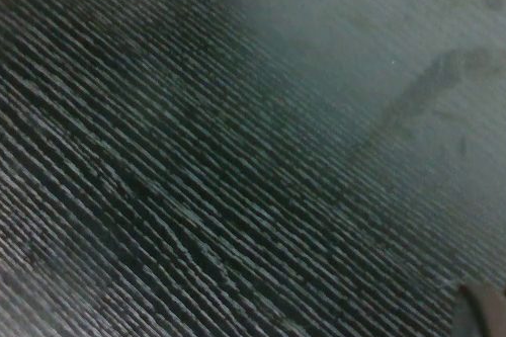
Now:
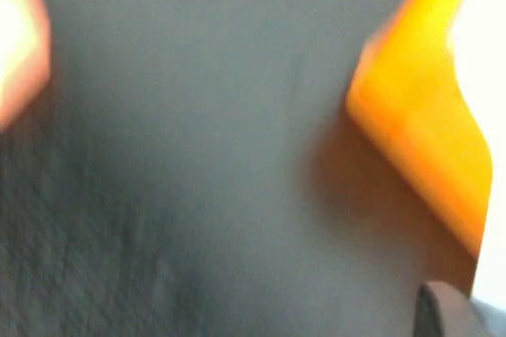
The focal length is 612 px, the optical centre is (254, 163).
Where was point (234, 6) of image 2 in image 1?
out of view
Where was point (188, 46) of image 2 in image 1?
out of view
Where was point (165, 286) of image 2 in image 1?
out of view
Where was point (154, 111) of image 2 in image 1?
out of view
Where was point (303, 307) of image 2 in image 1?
out of view
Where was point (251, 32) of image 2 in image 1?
out of view
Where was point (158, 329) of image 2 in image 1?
out of view
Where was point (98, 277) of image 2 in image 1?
out of view
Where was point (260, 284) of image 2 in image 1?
out of view
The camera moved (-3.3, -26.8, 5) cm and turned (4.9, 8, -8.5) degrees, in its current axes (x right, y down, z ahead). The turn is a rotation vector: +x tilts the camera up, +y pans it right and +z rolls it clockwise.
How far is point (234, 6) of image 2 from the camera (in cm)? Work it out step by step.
Same point in image 1: out of view, so can't triangulate
Depth by eye ≈ 32.7 cm
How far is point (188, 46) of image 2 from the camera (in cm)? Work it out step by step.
Same point in image 1: out of view, so can't triangulate
Depth by eye ≈ 32.0 cm
